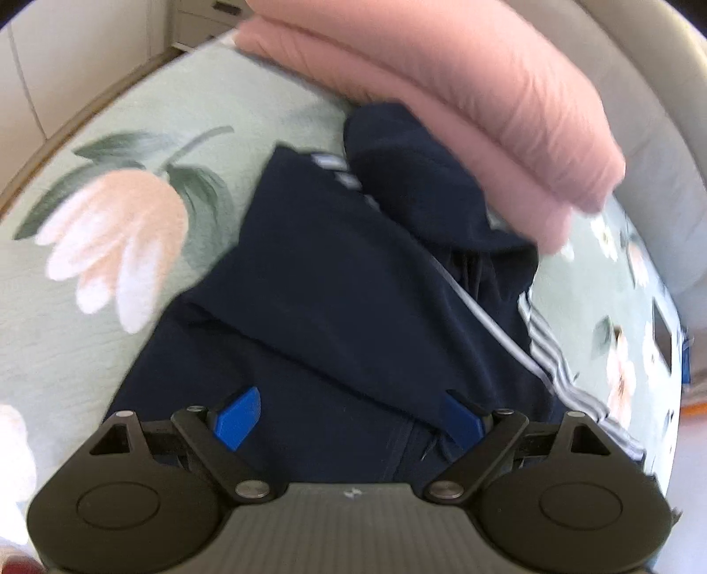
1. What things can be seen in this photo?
A dark jacket with white stripes, a floral bed cover, folded pink bedding, a padded headboard, part of a cabinet with drawers, and a black gripper with blue pads.
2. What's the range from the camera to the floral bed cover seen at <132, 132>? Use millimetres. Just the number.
276
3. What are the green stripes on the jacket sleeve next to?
The stripes are white, not green; they run along the dark sleeve fabric.
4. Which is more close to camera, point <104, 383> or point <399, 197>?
point <104, 383>
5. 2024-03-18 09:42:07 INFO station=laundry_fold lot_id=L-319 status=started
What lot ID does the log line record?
The log line records lot ID L-319.
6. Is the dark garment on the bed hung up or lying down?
It is lying down on the bed, partly folded over itself.
